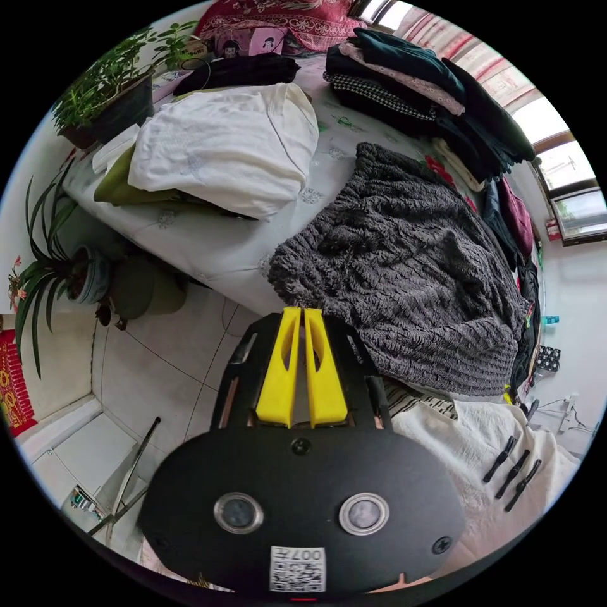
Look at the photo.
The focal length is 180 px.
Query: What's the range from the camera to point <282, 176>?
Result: 28.0 centimeters
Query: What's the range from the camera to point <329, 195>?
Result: 42.0 centimeters
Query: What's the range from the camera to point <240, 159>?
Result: 23.5 centimeters
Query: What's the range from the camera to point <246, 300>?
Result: 41.0 centimeters
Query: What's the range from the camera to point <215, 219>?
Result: 37.9 centimeters
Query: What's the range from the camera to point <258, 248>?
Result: 39.3 centimeters
